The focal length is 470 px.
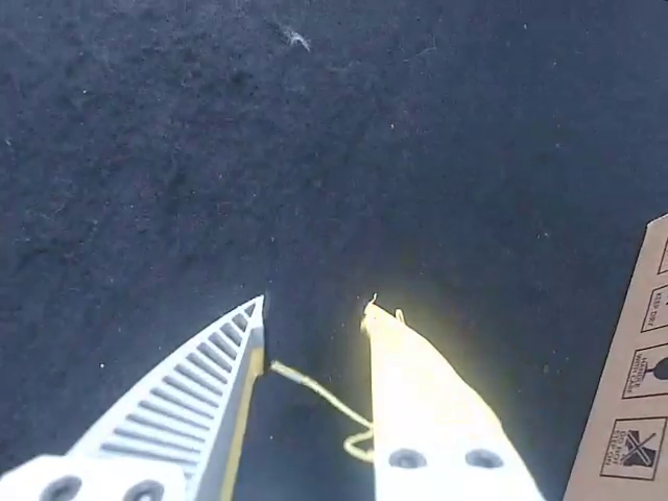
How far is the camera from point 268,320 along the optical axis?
18.0cm

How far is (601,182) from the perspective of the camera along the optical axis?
24.4 centimetres

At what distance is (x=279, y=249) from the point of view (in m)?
0.19

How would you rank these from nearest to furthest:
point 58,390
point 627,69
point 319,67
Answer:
1. point 58,390
2. point 319,67
3. point 627,69

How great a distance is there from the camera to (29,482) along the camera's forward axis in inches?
2.69

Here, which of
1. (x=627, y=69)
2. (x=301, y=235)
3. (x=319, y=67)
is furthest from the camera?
(x=627, y=69)

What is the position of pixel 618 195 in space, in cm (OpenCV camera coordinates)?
(15.1, -2.4, 24.3)

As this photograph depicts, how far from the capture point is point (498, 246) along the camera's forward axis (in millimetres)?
215

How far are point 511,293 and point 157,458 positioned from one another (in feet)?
0.56

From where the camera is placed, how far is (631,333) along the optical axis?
0.663ft

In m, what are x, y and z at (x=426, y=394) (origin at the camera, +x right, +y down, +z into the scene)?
(0.021, 0.030, 0.095)

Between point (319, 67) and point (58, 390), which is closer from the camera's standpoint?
point (58, 390)

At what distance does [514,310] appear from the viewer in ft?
0.67

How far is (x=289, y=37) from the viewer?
236mm

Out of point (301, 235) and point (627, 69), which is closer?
point (301, 235)

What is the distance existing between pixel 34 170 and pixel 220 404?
0.461 ft

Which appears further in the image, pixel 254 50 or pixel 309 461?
pixel 254 50

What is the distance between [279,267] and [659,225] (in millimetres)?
187

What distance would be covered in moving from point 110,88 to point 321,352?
0.465 feet

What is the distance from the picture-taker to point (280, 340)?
0.584 ft

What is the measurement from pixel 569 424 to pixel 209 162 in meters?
0.18

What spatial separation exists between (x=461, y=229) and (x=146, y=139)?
142mm

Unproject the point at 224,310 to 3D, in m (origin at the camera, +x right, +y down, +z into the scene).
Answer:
(-0.036, 0.025, 0.178)
